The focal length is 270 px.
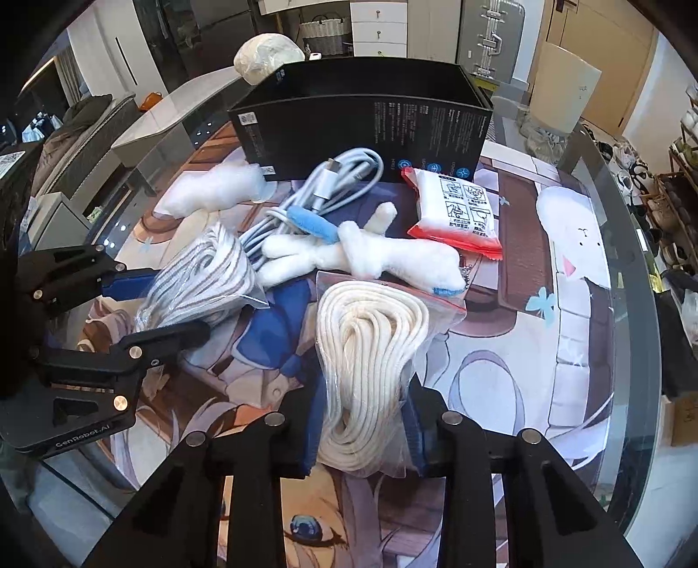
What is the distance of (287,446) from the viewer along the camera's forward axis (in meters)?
0.069

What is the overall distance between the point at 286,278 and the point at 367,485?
11.8 centimetres

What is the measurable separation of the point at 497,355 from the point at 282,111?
0.203 metres

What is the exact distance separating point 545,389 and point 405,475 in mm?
92

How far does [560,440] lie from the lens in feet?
0.355

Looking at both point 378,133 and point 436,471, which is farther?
point 378,133

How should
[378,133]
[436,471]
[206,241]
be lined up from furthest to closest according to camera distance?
[378,133] → [206,241] → [436,471]

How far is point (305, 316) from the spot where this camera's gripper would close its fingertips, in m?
0.047

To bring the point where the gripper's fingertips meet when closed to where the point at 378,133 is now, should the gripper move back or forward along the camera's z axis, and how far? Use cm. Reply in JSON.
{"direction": "forward", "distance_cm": 2.0}

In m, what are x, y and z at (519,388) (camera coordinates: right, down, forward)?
(0.087, 0.047, 0.124)

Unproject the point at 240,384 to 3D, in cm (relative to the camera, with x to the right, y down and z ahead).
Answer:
(-6.7, 4.5, 13.3)

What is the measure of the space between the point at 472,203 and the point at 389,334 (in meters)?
0.100

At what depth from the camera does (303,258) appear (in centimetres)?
14.2

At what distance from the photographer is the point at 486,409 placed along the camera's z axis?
12.1cm

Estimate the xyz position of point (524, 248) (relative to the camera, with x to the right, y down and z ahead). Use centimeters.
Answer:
(11.3, -3.7, 15.9)

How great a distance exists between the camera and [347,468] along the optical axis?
0.330 feet

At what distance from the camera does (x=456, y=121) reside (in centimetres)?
12.5

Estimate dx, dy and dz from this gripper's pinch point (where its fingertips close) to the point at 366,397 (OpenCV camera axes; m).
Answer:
(0.001, 0.001, -0.027)

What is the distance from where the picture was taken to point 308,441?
72 millimetres

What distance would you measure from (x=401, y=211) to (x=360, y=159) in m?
0.045

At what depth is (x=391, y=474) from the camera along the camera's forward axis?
0.110 meters

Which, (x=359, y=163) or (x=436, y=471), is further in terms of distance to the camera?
(x=359, y=163)

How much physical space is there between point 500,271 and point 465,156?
3.08 inches

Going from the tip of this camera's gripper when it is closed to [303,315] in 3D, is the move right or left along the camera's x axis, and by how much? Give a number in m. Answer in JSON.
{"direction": "left", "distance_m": 0.033}

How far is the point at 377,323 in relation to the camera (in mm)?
114

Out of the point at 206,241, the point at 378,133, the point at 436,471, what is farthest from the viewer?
the point at 378,133
